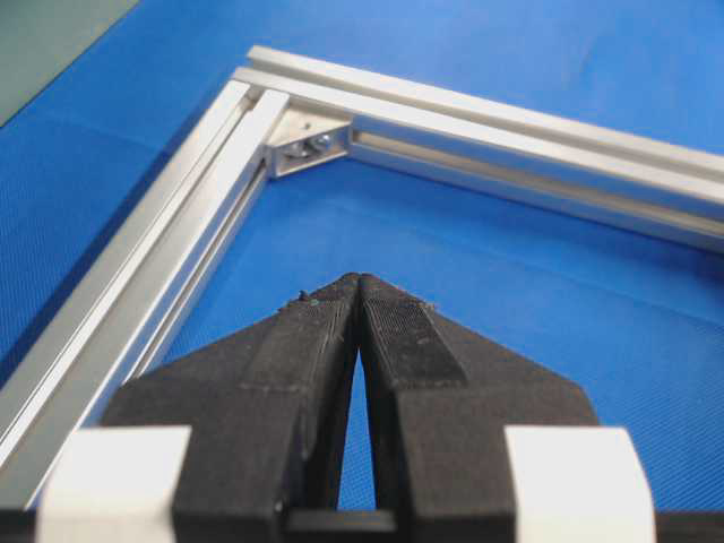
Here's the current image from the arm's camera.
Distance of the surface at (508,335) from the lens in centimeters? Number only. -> 27.3
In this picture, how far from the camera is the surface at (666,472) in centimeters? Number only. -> 24.2
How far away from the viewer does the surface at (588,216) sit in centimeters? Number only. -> 31.3
